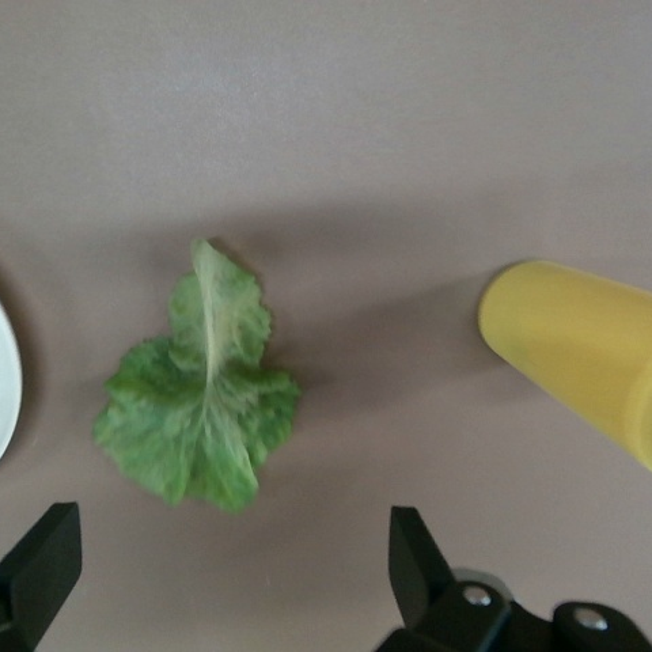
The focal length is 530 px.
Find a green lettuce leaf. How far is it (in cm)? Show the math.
Position in the image: (197, 408)
Edge pixels: (143, 342), (288, 435)
Size in pixels = √((288 − 143)² + (435 − 342)²) = 172 px
True size ≈ 10.9 cm
Depth = focal length × true size / size in pixels = 530 × 10.9 / 172 = 33.6 cm
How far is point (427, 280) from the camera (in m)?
0.317
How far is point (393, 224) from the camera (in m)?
0.307
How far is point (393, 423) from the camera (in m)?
0.345
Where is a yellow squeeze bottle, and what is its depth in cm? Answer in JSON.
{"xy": [598, 367], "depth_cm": 21.5}
